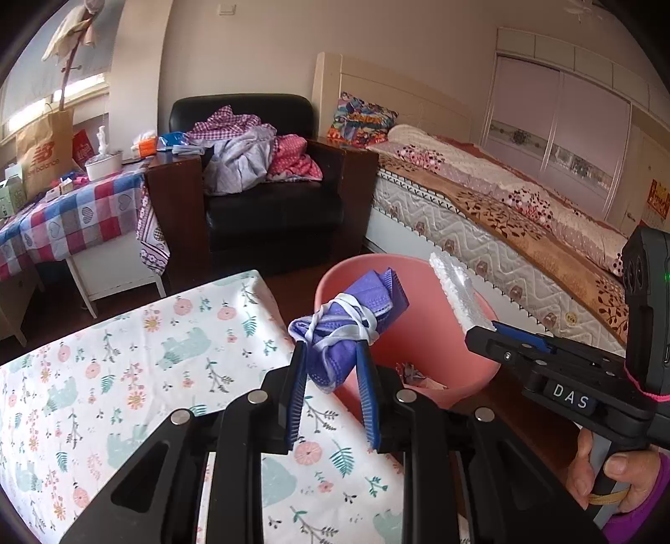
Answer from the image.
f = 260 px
1. Depth check: is the surface at <353, 133> in front of the surface at <532, 327> from the camera's point of view?
no
2. Report the depth value at the surface at <320, 75>.
about 117.3 centimeters
3. What's the z-distance of the surface at <303, 329> from the camera?
about 13.0 centimeters
4. Who is nearer to the camera, the surface at <412, 397> or the surface at <383, 188>?
the surface at <412, 397>
